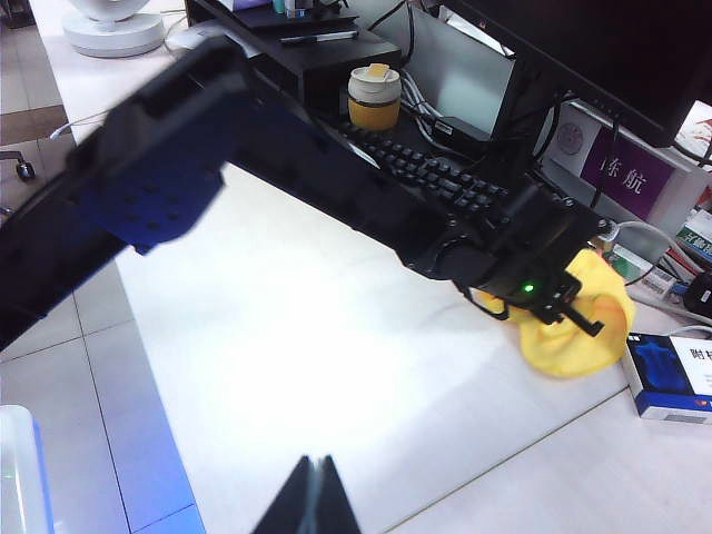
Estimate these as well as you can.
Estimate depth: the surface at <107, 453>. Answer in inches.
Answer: 53.8 inches
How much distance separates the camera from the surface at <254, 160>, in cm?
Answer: 32.3 centimeters
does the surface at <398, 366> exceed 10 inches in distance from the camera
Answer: yes
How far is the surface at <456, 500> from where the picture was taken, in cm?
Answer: 44.6 centimeters
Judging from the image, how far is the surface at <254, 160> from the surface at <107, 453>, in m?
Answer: 1.340 meters
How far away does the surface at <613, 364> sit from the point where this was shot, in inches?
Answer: 22.3 inches
